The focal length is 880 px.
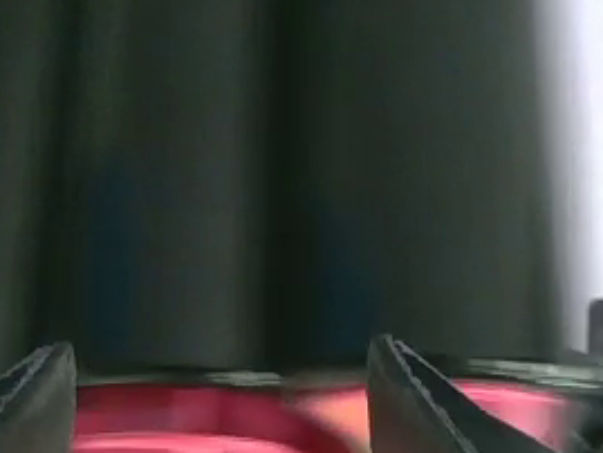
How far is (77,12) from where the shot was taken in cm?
24.7

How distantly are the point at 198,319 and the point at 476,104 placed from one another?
0.081 metres

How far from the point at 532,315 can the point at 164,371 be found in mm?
83

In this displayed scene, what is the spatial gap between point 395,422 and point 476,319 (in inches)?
2.80

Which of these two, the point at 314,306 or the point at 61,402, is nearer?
the point at 61,402

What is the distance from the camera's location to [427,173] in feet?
0.657

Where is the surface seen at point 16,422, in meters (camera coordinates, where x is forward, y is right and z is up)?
(0.105, -0.035, -0.024)

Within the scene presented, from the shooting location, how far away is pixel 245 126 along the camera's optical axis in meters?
0.216

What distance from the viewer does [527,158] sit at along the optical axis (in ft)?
0.677

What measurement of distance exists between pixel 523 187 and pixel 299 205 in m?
0.051

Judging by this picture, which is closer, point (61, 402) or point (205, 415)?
point (61, 402)

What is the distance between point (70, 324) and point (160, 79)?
0.064m

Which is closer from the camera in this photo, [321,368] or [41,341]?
[321,368]

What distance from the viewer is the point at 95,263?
0.210 metres

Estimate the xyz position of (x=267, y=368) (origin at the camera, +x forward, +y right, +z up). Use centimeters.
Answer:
(20.5, -0.8, -3.3)

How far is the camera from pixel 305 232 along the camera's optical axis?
20.6 cm

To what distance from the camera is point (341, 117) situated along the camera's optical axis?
0.208m

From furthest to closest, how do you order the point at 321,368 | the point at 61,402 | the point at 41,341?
the point at 41,341
the point at 321,368
the point at 61,402

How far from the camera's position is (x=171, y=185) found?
21.0 cm

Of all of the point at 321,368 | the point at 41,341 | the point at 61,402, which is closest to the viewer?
the point at 61,402

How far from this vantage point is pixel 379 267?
197 millimetres

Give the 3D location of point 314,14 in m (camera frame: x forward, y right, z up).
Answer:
(0.219, 0.003, 0.052)

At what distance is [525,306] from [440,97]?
51 millimetres
